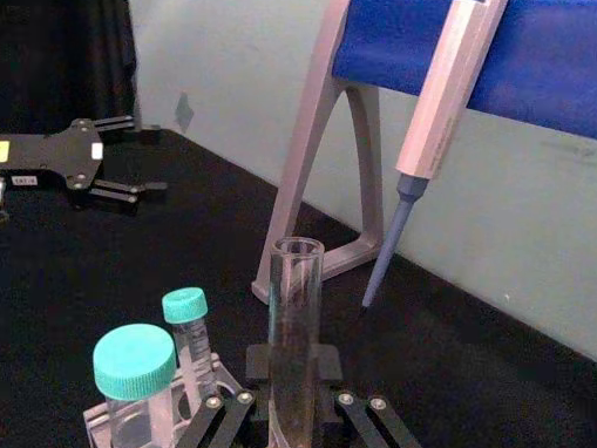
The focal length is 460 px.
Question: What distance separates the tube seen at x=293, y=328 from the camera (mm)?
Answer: Around 139mm.

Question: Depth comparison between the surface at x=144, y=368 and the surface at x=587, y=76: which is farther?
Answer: The surface at x=587, y=76.

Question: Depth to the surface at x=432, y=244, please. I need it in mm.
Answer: Around 489mm.

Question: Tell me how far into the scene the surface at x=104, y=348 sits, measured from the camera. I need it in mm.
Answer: Around 194mm.

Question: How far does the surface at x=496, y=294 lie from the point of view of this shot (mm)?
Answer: Around 449mm.

